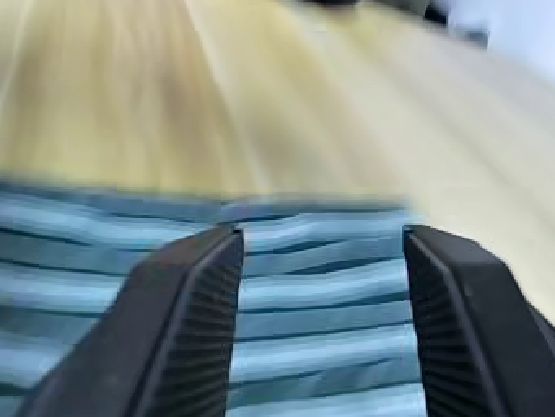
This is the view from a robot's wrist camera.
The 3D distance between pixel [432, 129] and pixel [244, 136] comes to 20 centimeters.
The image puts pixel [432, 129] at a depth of 45 centimeters.
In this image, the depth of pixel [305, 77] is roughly 45 centimeters.
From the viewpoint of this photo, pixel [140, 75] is 36 centimeters away.
